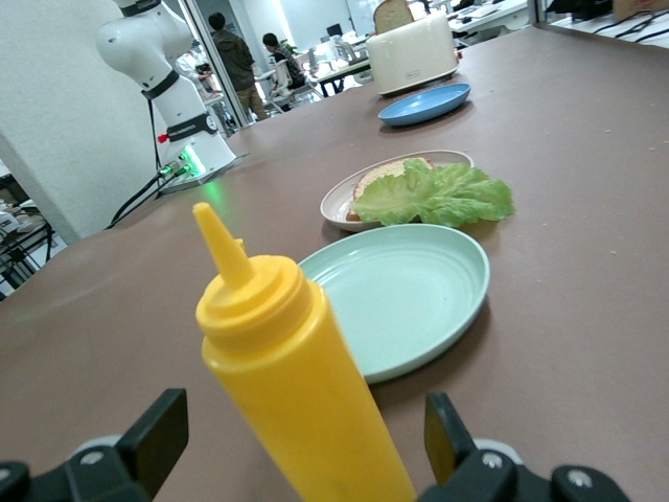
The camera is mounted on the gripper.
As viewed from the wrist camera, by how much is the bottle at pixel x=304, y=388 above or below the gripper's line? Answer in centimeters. 2.0 centimetres up
